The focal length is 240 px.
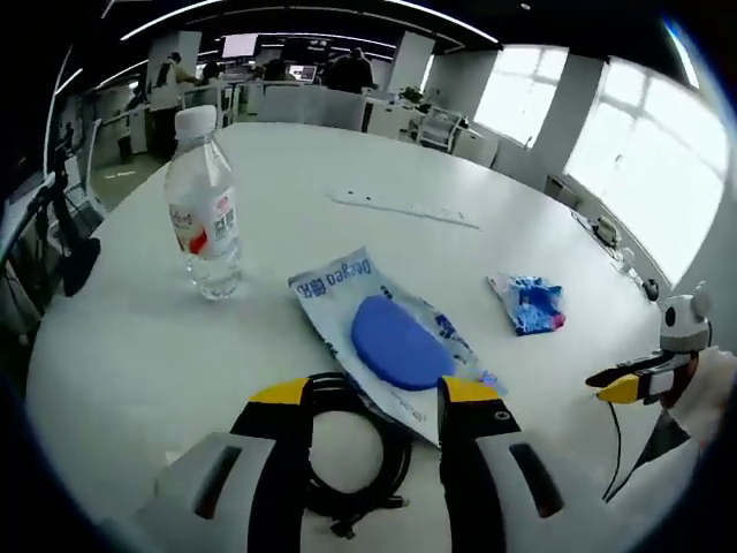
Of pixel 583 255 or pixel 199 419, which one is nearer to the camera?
pixel 199 419

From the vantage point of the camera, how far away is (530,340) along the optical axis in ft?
0.89

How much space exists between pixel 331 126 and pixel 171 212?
3.031 feet

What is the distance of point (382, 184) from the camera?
0.48 m

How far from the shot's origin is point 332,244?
0.31 metres

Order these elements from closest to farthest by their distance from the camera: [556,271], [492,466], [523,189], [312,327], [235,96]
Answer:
[492,466] → [312,327] → [556,271] → [523,189] → [235,96]

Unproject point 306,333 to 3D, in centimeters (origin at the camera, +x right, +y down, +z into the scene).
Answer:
(-6.3, 5.4, 21.1)

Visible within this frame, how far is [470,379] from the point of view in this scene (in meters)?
0.20

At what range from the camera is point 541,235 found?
55.6cm

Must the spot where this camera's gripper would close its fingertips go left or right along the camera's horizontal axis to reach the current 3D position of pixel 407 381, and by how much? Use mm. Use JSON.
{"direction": "right", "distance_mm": 28}

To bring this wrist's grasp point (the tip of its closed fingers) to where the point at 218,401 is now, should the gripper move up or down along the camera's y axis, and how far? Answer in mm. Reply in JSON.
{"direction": "down", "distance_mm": 50}

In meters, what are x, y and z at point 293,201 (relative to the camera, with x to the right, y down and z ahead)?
(-0.132, -0.116, 0.362)

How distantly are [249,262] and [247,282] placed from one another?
0.03m

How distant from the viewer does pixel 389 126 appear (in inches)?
104.92

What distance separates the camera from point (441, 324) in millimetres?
248

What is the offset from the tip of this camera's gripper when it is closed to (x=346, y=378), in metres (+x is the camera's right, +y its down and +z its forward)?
(-0.021, 0.032, 0.054)

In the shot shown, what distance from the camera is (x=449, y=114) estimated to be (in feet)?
8.52

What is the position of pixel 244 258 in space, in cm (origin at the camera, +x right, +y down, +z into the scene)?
(-15.2, -1.8, 25.4)

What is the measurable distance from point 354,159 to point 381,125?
8.523 feet

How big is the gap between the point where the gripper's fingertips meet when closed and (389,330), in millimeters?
96

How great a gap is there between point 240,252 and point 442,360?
8.55 inches

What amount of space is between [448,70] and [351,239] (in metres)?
6.08

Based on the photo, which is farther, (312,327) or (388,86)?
(388,86)

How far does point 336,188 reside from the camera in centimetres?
42.3

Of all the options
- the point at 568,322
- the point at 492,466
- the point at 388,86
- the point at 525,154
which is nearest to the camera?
the point at 492,466

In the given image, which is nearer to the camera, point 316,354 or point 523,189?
point 316,354

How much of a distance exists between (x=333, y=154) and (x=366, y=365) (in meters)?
0.54
